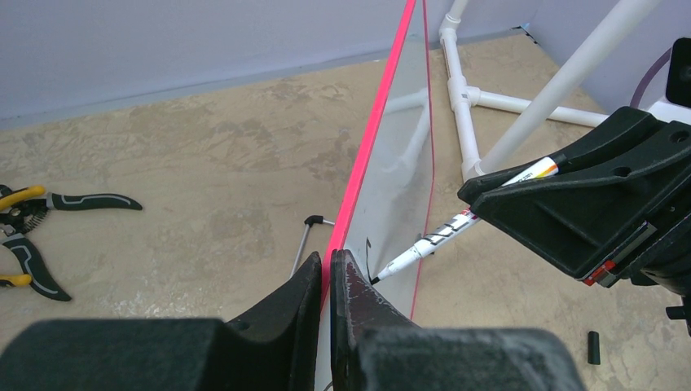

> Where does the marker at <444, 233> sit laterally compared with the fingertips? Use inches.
2.4 inches to the right
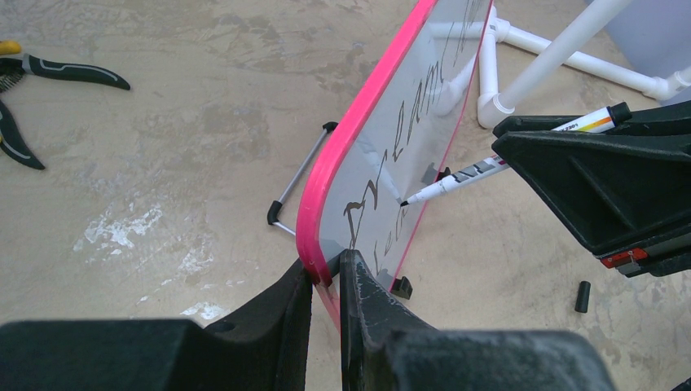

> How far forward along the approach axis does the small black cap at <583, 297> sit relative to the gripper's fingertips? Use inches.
about 4.4 inches
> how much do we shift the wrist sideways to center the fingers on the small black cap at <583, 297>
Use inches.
11.6 inches to the right
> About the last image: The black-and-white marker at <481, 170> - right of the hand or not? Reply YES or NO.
YES
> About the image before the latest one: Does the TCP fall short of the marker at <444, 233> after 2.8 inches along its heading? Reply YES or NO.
NO
